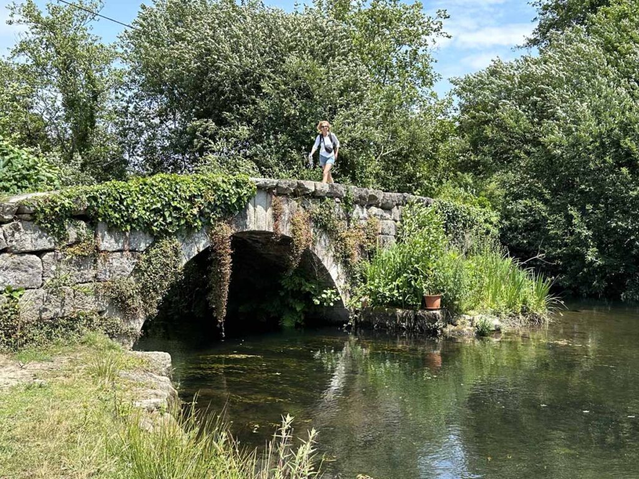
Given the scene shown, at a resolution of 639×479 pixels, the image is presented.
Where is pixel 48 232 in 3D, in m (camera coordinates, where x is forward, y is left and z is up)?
(6.43, 2.78, 0.07)

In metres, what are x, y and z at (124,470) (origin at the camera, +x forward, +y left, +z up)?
(3.13, 0.97, -1.15)

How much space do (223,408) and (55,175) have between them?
13.5 feet

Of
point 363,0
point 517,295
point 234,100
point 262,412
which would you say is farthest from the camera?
point 363,0

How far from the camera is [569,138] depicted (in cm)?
1552

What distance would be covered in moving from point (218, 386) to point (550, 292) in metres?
11.9

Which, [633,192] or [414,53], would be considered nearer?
[633,192]

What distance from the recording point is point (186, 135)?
14.3 meters

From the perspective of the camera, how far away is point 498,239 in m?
17.1

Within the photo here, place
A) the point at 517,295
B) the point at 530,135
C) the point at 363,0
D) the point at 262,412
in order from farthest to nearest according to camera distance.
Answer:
the point at 363,0, the point at 530,135, the point at 517,295, the point at 262,412

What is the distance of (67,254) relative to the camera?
661 centimetres

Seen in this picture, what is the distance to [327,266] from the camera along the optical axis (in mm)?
10555

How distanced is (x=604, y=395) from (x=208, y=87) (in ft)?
34.9

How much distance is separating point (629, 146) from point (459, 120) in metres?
6.05

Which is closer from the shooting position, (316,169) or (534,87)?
(316,169)

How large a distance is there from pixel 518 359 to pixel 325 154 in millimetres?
4734

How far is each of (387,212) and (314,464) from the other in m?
7.55

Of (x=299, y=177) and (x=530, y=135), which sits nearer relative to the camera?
(x=299, y=177)

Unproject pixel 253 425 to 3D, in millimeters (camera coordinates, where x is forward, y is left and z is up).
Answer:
(5441, 577, -1611)

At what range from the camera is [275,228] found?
371 inches

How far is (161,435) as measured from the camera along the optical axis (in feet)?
10.9

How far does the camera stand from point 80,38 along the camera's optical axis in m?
15.3

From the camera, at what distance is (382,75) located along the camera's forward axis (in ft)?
68.4
